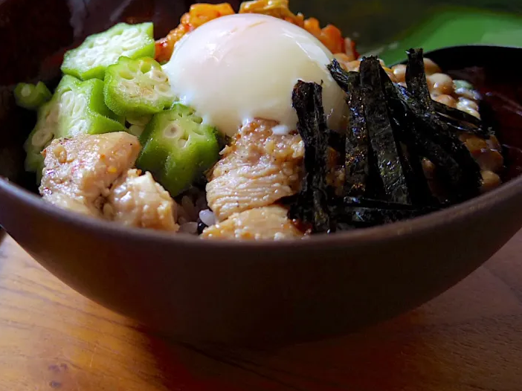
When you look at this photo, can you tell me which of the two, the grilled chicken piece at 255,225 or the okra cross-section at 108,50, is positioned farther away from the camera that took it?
the okra cross-section
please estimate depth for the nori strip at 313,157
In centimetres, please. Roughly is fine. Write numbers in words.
twenty-three centimetres
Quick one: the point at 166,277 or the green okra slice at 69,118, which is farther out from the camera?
the green okra slice at 69,118
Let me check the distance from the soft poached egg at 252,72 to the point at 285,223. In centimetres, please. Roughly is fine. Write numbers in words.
five centimetres
